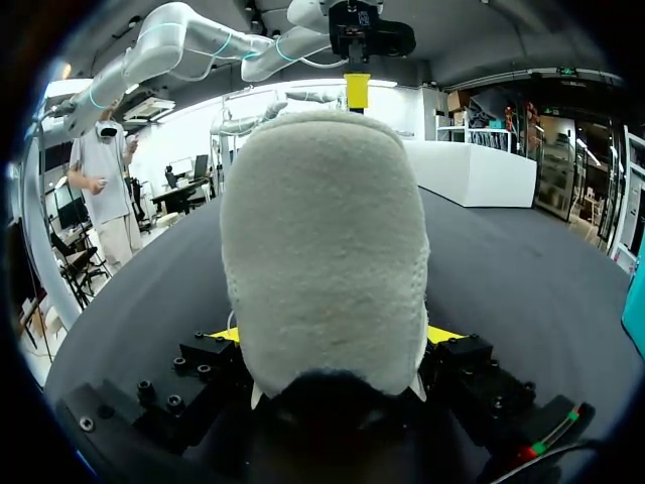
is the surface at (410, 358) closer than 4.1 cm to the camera No
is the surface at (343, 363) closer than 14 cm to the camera Yes
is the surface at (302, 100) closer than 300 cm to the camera Yes
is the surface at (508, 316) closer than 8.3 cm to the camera No
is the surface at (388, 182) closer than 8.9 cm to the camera Yes
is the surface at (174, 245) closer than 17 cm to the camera No
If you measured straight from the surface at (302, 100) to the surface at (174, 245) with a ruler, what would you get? Roughly 145.3 cm in a straight line.
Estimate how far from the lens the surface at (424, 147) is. The surface at (424, 147) sits about 51.2 cm away.
